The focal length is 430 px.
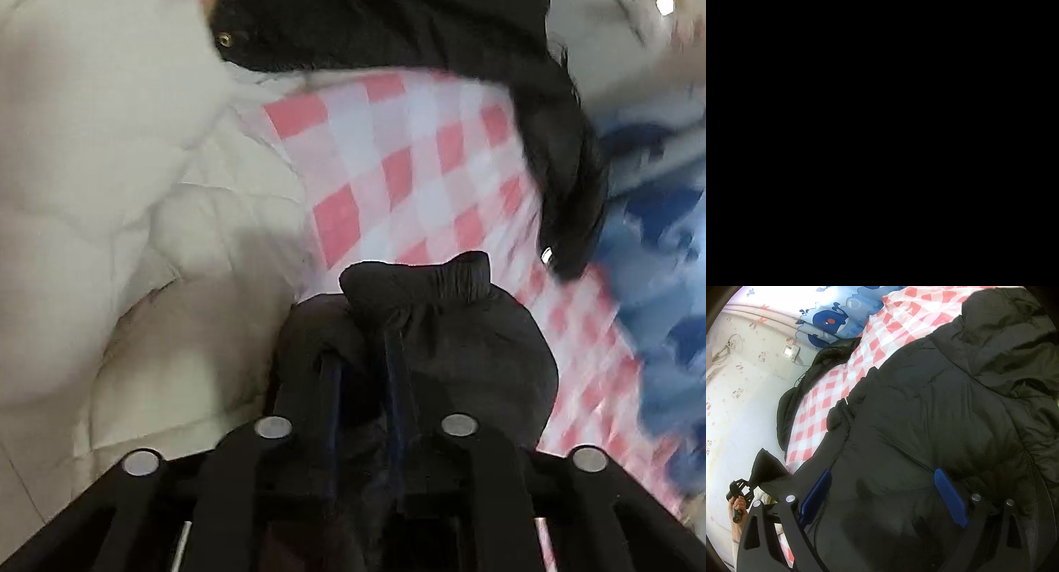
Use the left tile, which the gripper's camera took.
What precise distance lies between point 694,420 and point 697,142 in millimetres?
964

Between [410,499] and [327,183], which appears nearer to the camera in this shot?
[410,499]

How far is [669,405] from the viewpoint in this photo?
43.46 inches

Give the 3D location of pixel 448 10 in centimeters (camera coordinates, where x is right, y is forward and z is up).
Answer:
(11.0, 41.2, 31.1)

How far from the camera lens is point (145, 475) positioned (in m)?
0.07

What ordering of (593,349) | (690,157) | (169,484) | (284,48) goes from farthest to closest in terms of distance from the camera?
(593,349) > (690,157) > (284,48) > (169,484)

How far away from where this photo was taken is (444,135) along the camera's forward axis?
0.53m

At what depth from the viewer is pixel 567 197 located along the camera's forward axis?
78.2 cm

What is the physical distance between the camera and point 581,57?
78.0 centimetres

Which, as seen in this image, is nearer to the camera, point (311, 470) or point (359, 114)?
point (311, 470)

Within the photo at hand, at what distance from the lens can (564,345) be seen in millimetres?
837

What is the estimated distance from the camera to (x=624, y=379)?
0.91 metres

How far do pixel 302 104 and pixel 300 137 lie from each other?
0.03 m

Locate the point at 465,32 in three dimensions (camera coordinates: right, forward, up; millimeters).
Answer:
(134, 439, 298)

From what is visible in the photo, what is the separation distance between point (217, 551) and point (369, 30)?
1.465 ft

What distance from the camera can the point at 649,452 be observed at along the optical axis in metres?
1.18

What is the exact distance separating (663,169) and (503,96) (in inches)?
18.69

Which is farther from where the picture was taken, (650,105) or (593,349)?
(593,349)

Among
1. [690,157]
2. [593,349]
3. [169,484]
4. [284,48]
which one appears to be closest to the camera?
[169,484]

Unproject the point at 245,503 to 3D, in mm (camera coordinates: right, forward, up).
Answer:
(-18, 65, -37)

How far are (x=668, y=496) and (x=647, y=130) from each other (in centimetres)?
127.5

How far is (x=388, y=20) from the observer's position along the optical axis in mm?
387

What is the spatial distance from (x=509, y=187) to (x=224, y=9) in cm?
50.0
